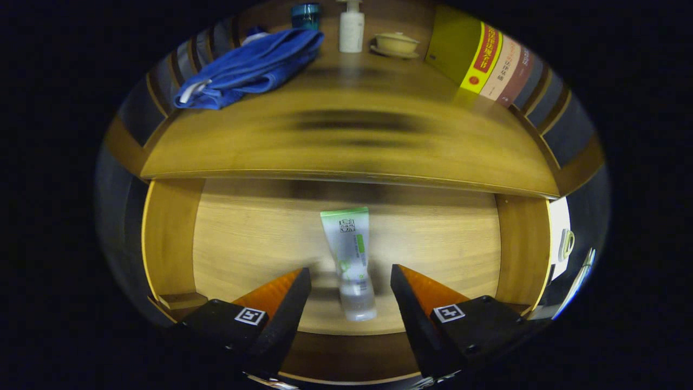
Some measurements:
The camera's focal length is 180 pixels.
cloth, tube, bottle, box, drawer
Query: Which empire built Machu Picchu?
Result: The Inca Empire
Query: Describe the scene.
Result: A gripper with two dark fingers reaches toward an open wooden drawer with a white and green tube in it. On the wooden surface behind are a blue cloth, a white bottle, a small yellowish lidded dish and a yellow and red box. The fisheye view has dark edges.
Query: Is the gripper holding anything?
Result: No, its jaws are open
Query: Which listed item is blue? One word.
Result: Cloth
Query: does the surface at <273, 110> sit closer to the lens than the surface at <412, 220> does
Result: Yep
